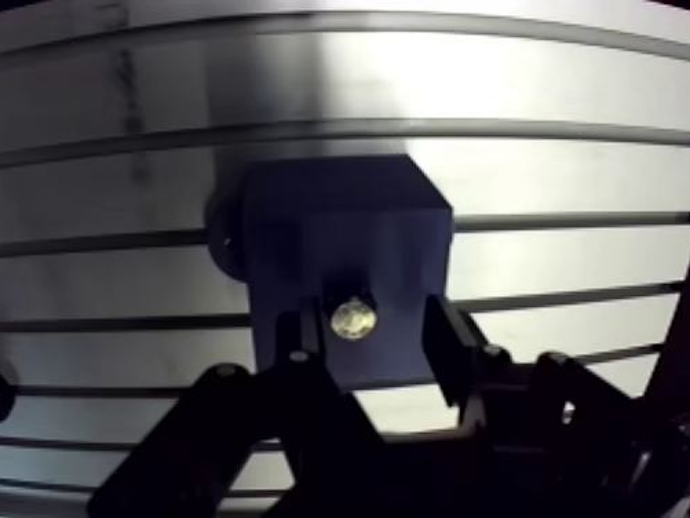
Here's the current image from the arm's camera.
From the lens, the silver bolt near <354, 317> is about 18.6 cm away.
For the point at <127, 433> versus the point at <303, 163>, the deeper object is the point at <127, 433>.
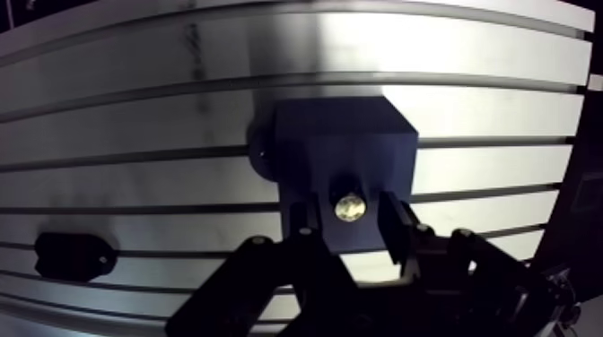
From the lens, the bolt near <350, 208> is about 17.9 cm away.
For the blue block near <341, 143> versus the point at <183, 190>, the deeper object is the point at <183, 190>.
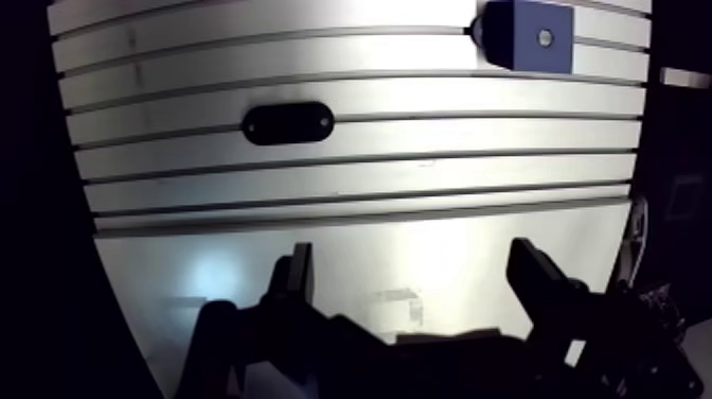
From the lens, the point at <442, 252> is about 52.8 cm away.
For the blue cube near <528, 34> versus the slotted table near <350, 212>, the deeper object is the slotted table.
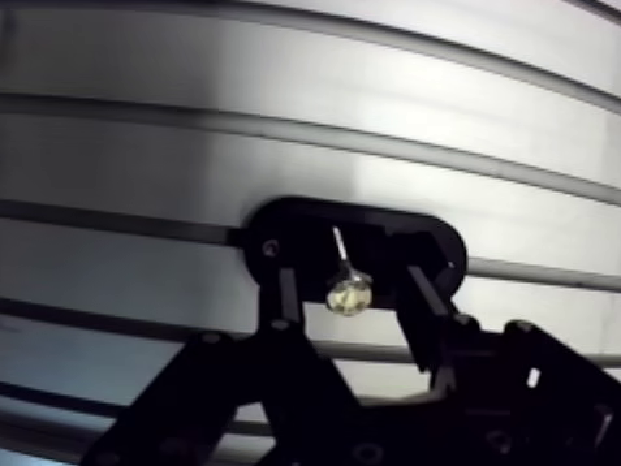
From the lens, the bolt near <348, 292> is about 18.1 cm away.
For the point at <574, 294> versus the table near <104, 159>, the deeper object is the point at <574, 294>.
